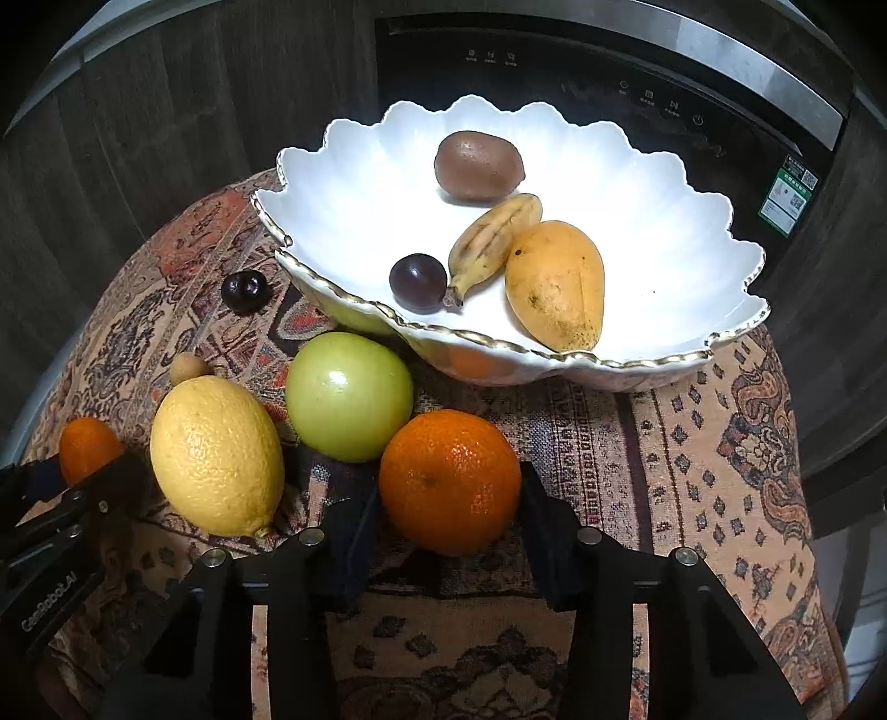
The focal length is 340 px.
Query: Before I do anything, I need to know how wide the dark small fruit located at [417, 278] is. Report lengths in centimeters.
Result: 2.7cm
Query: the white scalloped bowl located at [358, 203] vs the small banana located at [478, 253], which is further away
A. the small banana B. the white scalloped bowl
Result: B.
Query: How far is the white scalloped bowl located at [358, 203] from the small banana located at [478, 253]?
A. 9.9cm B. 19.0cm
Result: A.
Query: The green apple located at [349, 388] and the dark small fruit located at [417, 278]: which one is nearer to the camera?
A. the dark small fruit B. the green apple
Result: B.
